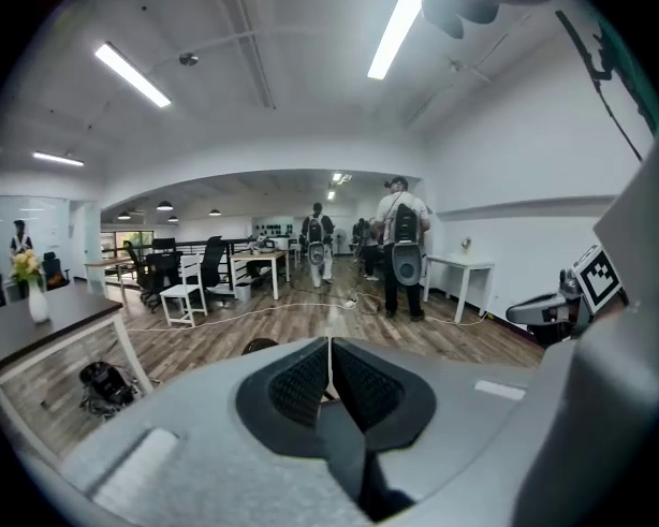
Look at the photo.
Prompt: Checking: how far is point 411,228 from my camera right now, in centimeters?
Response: 158.6 centimeters from the camera.

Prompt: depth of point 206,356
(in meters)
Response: Point 206,356 sits about 1.170 meters away.

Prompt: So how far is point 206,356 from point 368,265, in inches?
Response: My estimate is 138.1 inches.

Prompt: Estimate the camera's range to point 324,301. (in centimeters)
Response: About 262.0 centimeters.

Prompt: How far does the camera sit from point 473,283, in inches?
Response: I'd estimate 78.3 inches.

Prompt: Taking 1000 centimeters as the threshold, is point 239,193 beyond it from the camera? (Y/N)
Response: N

